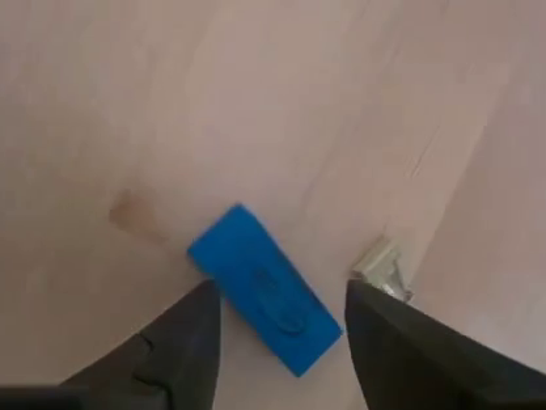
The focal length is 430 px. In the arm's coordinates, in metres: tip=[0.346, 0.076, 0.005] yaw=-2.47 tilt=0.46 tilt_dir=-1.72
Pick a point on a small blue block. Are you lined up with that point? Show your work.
Small blue block: at (237, 253)
Going straight down, the gripper lands at: (258, 299)
Offset right in the picture ≈ -0.006 m
Offset up in the picture ≈ 0.013 m
Picture right, in the arm's axes = (cos(yaw), sin(yaw)) = (cos(-2.47), sin(-2.47)) = (-0.783, -0.622)
Picture up, in the arm's axes = (-sin(yaw), cos(yaw)) = (0.622, -0.783)
Move = offset right × picture right + offset up × picture up = -0.006 × (-0.783, -0.622) + 0.013 × (0.622, -0.783) = (0.013, -0.006) m
Target = tip + move = (0.346, 0.076) + (0.013, -0.006) = (0.359, 0.070) m
Length of the move = √(0.013² + (-0.006)²) = 0.014 m
Lined up (within 0.02 m)? 0.014 < 0.02, so yes
